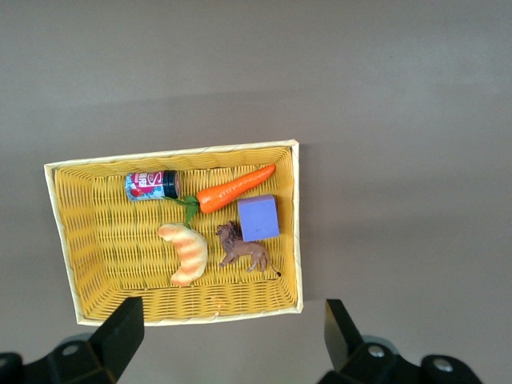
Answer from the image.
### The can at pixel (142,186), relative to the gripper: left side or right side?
Left.

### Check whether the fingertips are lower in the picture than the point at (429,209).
Yes.

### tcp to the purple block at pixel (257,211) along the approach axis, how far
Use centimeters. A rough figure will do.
About 33 centimeters.

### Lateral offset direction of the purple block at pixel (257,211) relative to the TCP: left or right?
Right.

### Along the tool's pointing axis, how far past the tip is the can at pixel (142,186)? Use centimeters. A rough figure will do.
About 34 centimeters.

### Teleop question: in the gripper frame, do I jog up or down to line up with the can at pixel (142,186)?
Up.

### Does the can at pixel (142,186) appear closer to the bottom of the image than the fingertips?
No.

